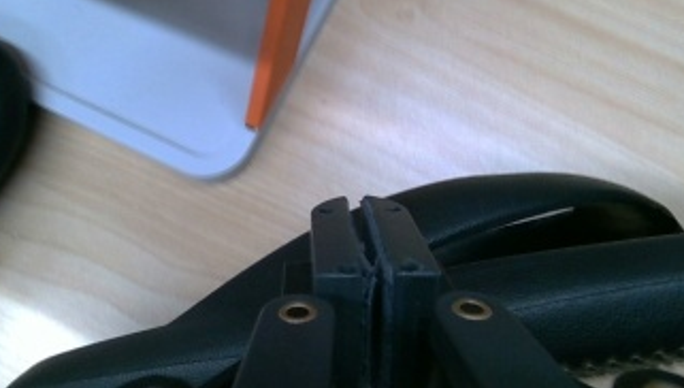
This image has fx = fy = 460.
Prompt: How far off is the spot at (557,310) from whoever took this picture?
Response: Roughly 0.097 m.

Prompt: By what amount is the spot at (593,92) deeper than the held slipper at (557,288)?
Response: I'd say 0.133 m.

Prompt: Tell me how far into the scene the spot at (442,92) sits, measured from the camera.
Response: Approximately 0.229 m.

